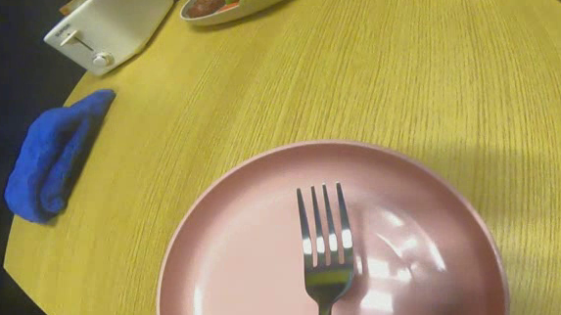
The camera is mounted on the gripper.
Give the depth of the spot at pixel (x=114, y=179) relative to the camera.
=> Around 30.8 centimetres
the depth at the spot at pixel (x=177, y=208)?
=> Around 24.9 centimetres
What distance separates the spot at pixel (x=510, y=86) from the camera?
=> Around 19.8 centimetres
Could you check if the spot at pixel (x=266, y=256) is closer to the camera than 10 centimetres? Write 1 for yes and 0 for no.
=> 0
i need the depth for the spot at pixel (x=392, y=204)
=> Around 17.1 centimetres
